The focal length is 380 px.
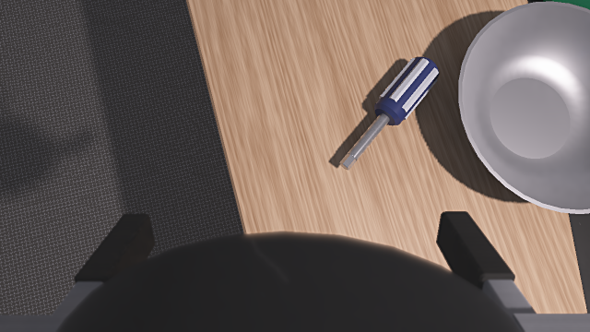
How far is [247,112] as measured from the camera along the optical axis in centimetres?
31.3

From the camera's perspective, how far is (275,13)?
1.081ft

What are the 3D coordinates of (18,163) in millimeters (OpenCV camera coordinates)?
(-696, -6, 964)

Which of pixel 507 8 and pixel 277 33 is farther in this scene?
pixel 507 8

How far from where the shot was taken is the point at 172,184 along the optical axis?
98.4 cm

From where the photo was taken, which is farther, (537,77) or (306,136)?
(537,77)

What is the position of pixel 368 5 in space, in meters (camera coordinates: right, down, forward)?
(0.065, -0.142, 0.338)

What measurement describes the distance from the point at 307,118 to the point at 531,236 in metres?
0.207

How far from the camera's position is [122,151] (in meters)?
0.989

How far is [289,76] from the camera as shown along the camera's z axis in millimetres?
321

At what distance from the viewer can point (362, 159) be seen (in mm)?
313

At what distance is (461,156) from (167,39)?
37.07 inches

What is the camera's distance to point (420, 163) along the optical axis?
317 mm

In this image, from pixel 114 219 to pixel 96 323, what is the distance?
1.021 m

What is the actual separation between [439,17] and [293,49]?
0.443ft

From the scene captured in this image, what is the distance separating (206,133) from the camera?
101.4cm

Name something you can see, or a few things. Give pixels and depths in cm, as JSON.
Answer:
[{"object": "bowl", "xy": [532, 102], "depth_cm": 32.9}, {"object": "screwdriver", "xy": [396, 102], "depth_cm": 29.6}]

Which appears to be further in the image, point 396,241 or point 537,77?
point 537,77
